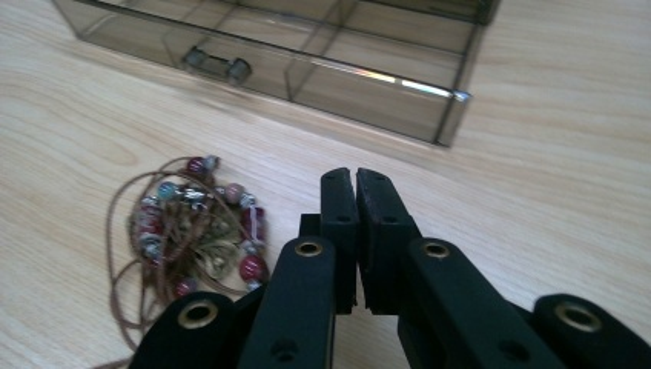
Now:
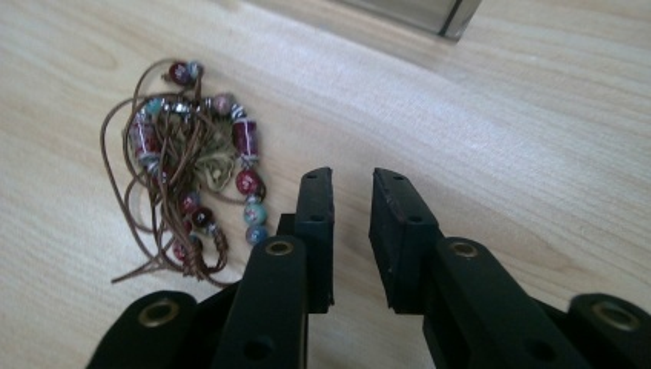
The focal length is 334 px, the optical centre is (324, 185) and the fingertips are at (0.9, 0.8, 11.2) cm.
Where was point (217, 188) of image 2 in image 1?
[217, 275]
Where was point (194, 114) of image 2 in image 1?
[204, 199]
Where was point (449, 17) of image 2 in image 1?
[439, 130]
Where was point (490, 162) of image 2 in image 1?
[499, 250]
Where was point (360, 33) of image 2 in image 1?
[363, 140]
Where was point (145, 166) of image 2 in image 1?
[143, 249]
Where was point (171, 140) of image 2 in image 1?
[176, 225]
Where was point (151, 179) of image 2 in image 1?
[148, 261]
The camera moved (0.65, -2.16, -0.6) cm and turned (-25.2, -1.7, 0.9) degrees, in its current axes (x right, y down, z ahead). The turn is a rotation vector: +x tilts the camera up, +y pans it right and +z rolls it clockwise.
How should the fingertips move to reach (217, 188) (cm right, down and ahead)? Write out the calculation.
Match in image 1: (217, 275)
Lens distortion: small
Without the rotation = (217, 275) rotated by (25.2, 1.7, -0.9) degrees = (230, 127)
Parallax in y = 127 - 188 = -61 px
Pixels from centre = 127 - 185 = -58 px
Depth = (focal length * move down - pixels from centre * move ahead) / parallax = (334 * (-2.16) - (-58) * (-0.6)) / (-61) = (-721.44 - 34.8) / (-61) = -756.24 / (-61) = 12.4 cm
Right of the camera = (x - centre x) * depth / focal length = (217 - 324) * 12.4 / 334 = -4.0 cm
Down from the camera = (y - centre y) * depth / focal length = (188 - 185) * 12.4 / 334 = 0.1 cm
Offset = (right, down, depth) - fingertips = (-4.0, 0.1, 12.4) - (0.9, 0.8, 11.2) = (-4.9, -0.7, 1.2) cm
Would the fingertips close on that exact spot? maybe
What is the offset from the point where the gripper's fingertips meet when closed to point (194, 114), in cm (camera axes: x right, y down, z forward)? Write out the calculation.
Match in image 1: (204, 199)
Lens distortion: small
Without the rotation = (204, 199) rotated by (25.2, 1.7, -0.9) degrees = (205, 47)
Parallax in y = 47 - 114 = -67 px
Pixels from centre = 47 - 185 = -138 px
Depth = (focal length * move down - pixels from centre * move ahead) / parallax = (334 * (-2.16) - (-138) * (-0.6)) / (-67) = (-721.44 - 82.8) / (-67) = -804.24 / (-67) = 12.0 cm
Right of the camera = (x - centre x) * depth / focal length = (194 - 324) * 12.0 / 334 = -4.7 cm
Down from the camera = (y - centre y) * depth / focal length = (114 - 185) * 12.0 / 334 = -2.6 cm
Offset = (right, down, depth) - fingertips = (-4.7, -2.6, 12.0) - (0.9, 0.8, 11.2) = (-5.6, -3.4, 0.8) cm
Would the fingertips close on that exact spot? no
